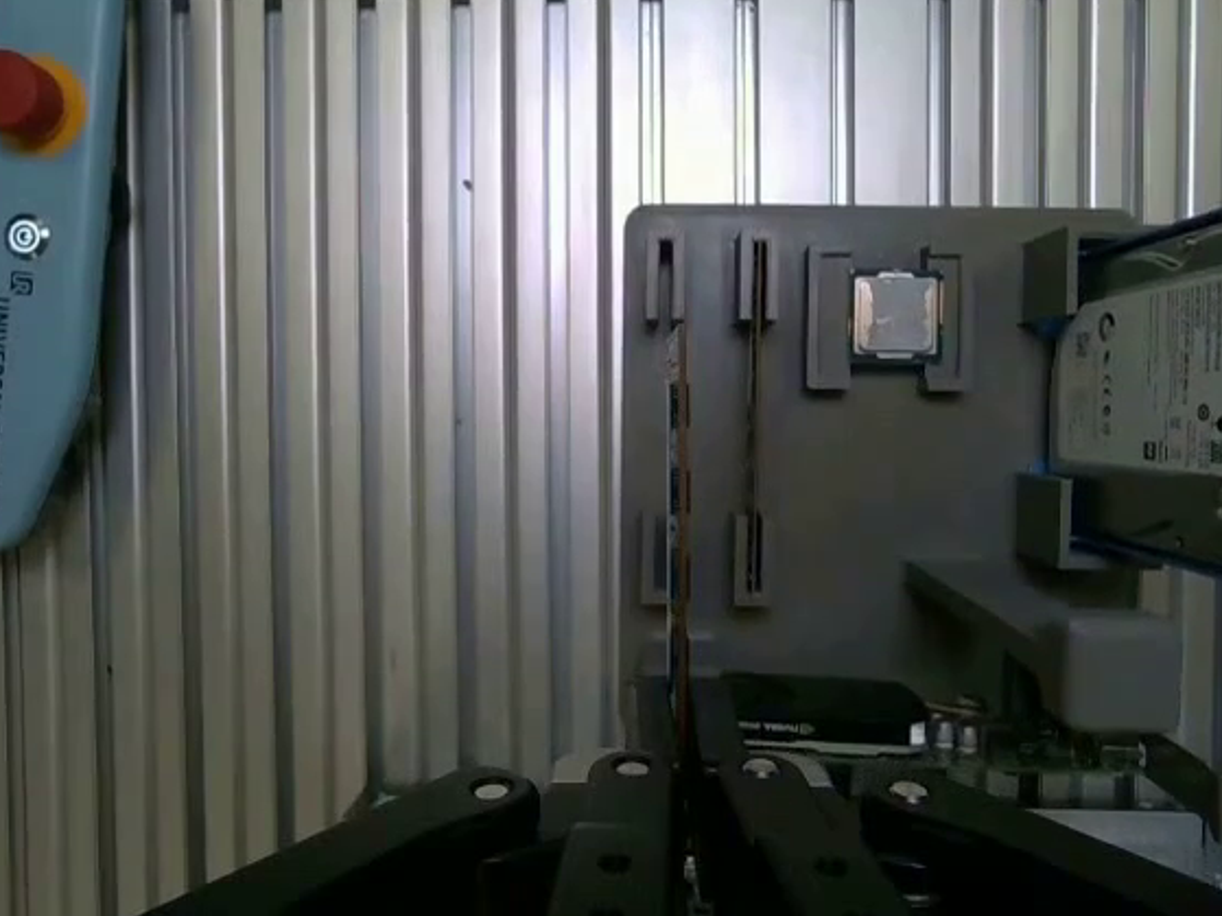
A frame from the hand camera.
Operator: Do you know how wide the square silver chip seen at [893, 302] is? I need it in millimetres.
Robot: Something like 33 millimetres.
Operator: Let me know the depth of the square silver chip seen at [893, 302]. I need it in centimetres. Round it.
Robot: Approximately 33 centimetres.
